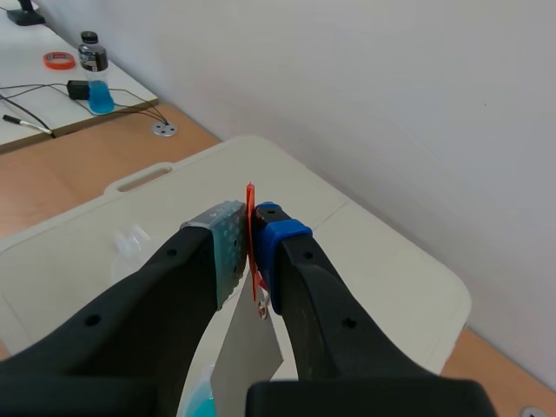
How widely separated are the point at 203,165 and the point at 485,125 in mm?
495

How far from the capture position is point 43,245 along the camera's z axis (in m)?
0.46

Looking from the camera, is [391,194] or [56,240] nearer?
[56,240]

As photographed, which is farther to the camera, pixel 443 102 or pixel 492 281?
pixel 492 281

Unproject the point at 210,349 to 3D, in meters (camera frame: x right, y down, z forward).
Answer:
(-0.089, 0.176, 0.417)

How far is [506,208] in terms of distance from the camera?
1.969ft

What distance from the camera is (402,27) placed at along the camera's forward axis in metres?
0.57

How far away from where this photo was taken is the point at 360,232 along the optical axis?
60.7 centimetres

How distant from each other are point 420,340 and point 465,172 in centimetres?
31.7

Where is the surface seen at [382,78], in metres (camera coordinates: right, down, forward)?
(0.186, -0.239, 0.631)

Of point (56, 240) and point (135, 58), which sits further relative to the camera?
point (135, 58)

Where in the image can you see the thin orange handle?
[252, 204]

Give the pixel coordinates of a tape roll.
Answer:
[59,59]

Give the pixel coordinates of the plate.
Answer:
(248, 364)

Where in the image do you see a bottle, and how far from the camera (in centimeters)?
[94,74], 94.3 centimeters

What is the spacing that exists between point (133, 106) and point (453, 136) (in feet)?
3.04

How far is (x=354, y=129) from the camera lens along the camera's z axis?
72.5 centimetres

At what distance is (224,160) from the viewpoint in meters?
0.66

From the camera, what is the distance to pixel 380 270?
556mm

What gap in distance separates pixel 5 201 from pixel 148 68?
1.978ft

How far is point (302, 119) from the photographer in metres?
0.80
